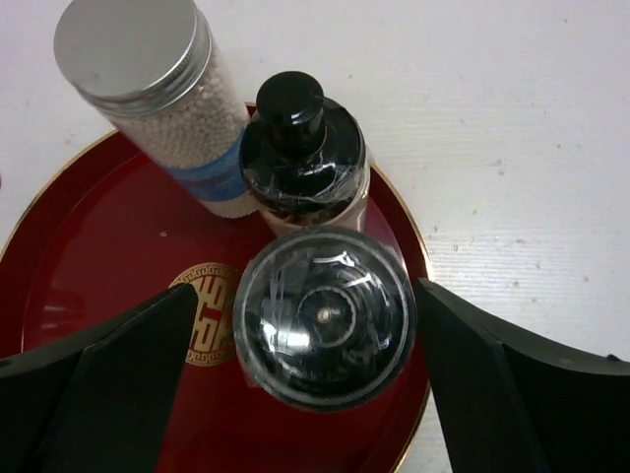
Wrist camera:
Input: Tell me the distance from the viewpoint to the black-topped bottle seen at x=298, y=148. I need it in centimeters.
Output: 15.3 centimeters.
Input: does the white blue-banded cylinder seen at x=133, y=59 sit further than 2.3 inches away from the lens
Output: Yes.
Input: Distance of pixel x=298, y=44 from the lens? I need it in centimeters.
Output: 31.8 centimeters.
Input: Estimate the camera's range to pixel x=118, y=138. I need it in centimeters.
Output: 28.6 centimeters.
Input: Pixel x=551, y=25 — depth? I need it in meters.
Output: 0.301 meters.
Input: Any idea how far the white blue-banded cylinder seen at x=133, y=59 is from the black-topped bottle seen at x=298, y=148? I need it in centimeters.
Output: 6.9 centimeters.
